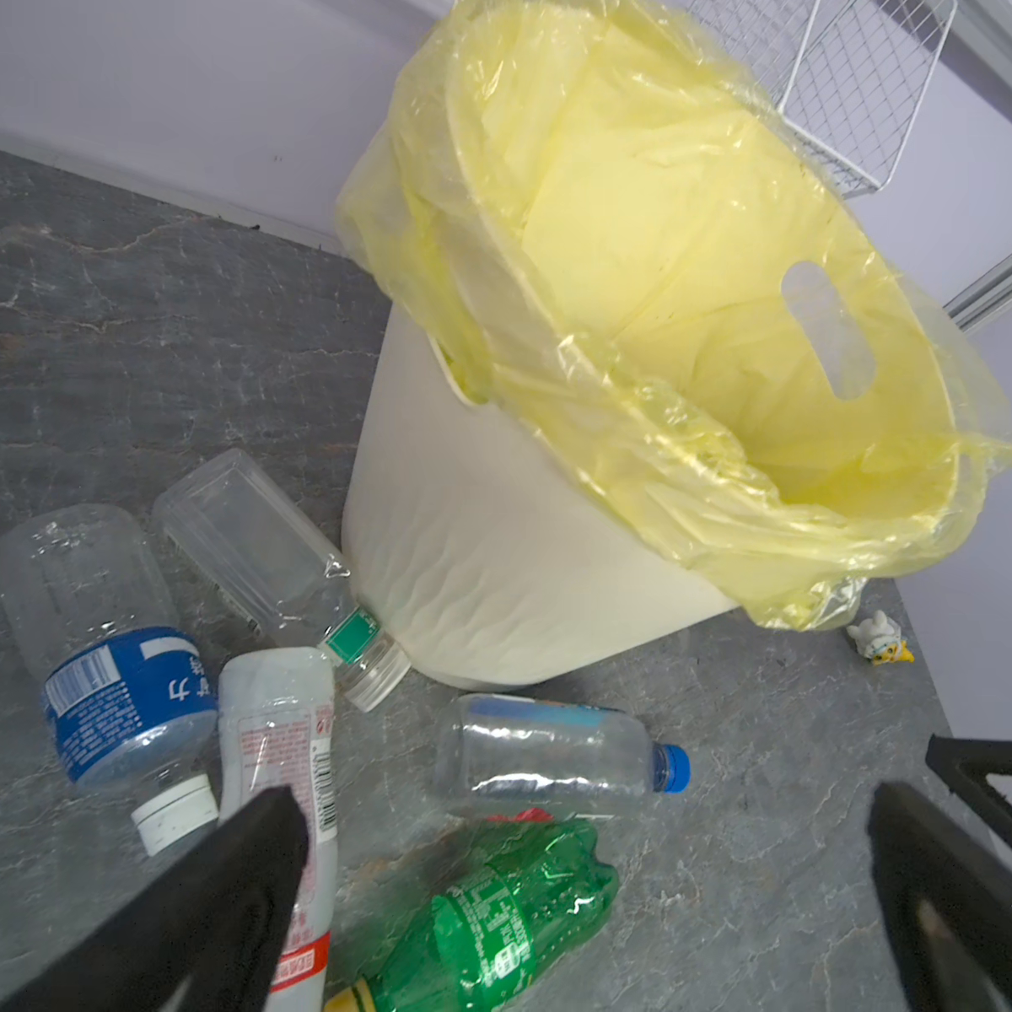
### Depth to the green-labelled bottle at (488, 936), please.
11.5 inches

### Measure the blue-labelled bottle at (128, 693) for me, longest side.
6.3 inches

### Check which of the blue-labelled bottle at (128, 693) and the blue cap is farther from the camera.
the blue cap

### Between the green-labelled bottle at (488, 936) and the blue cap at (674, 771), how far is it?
6.4 inches

